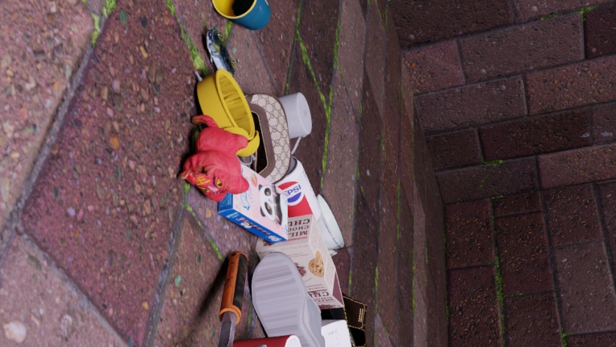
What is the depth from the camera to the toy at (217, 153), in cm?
103.3
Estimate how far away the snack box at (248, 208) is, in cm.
118.3
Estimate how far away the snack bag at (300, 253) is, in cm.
132.1
